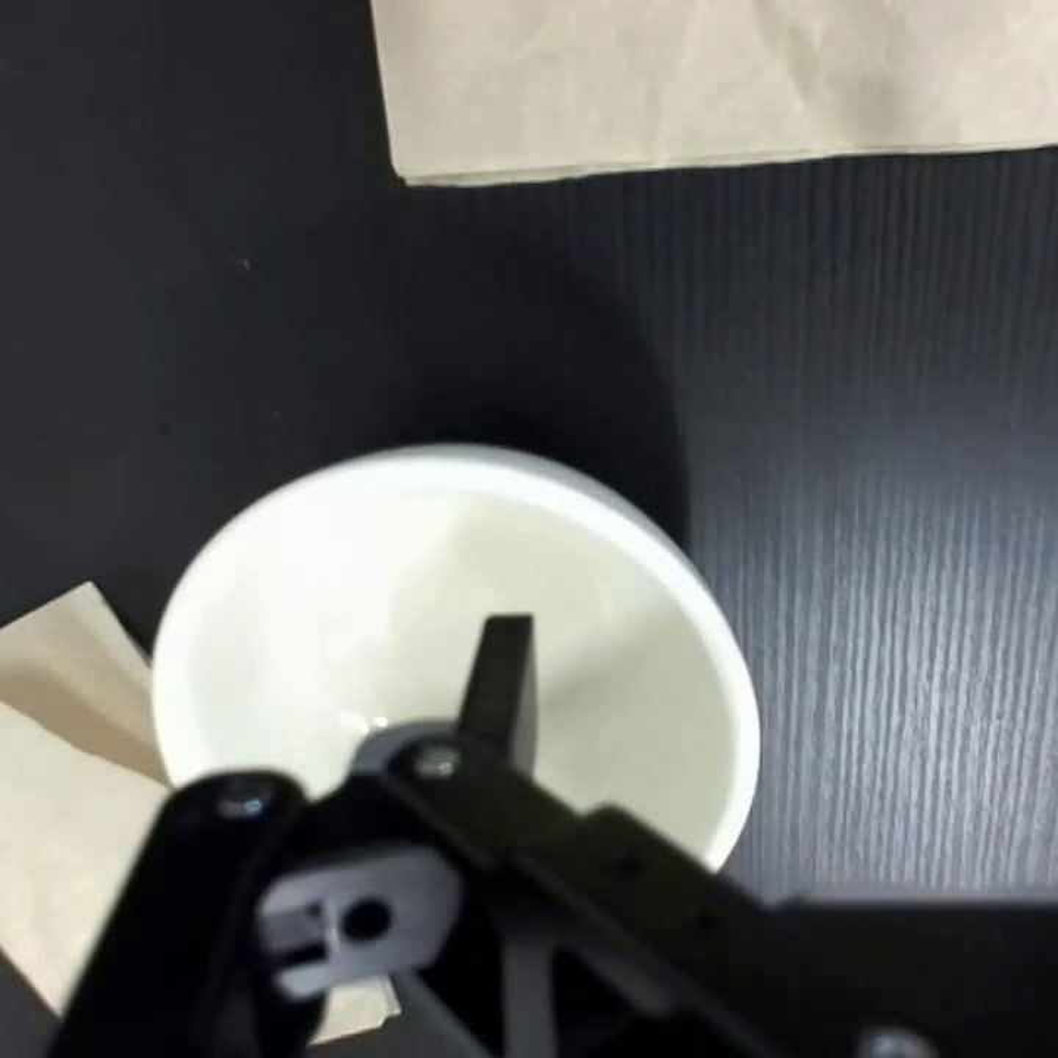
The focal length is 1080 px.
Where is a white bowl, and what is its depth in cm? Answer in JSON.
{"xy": [340, 592], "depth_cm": 26.2}
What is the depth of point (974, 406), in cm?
25.5
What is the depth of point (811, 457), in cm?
26.2
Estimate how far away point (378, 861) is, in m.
0.112
